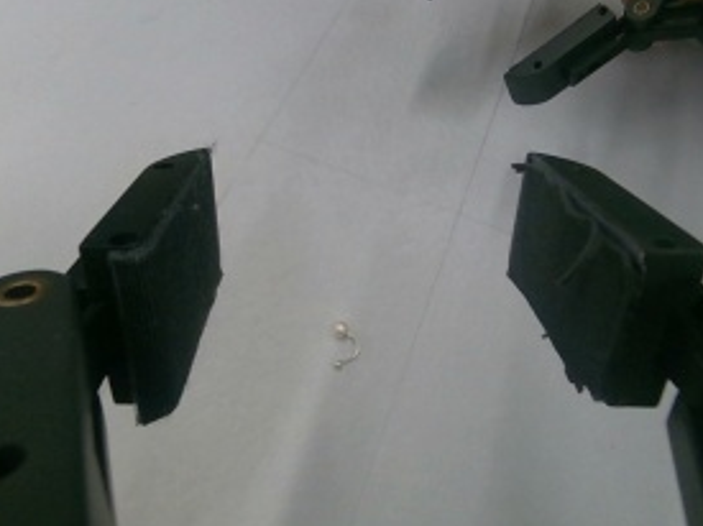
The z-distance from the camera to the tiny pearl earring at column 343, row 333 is 8 inches.
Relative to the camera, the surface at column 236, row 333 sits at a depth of 8 inches.
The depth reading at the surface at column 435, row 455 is 7 inches.
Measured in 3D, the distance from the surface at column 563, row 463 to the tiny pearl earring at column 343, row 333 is 3 inches.
